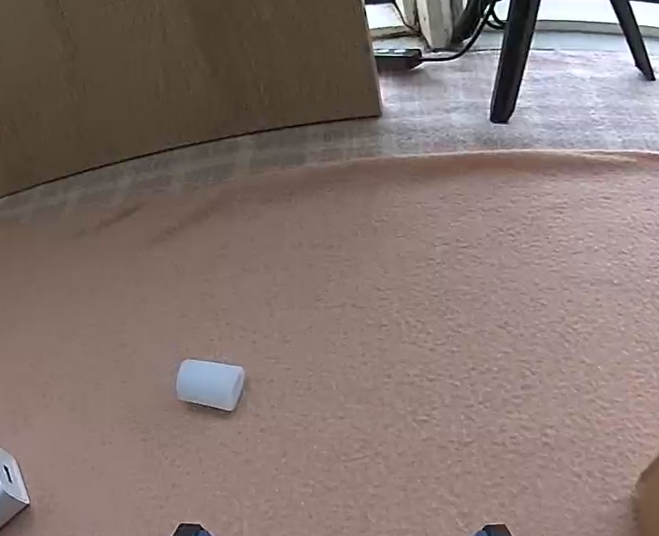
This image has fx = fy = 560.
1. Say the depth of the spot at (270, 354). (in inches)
10.5 in
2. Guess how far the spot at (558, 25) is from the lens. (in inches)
16.6 in
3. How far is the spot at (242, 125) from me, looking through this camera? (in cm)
39.5 cm
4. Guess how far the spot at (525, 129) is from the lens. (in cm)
34.3 cm
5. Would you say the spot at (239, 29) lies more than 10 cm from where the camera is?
yes
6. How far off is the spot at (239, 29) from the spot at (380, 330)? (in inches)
8.8 in
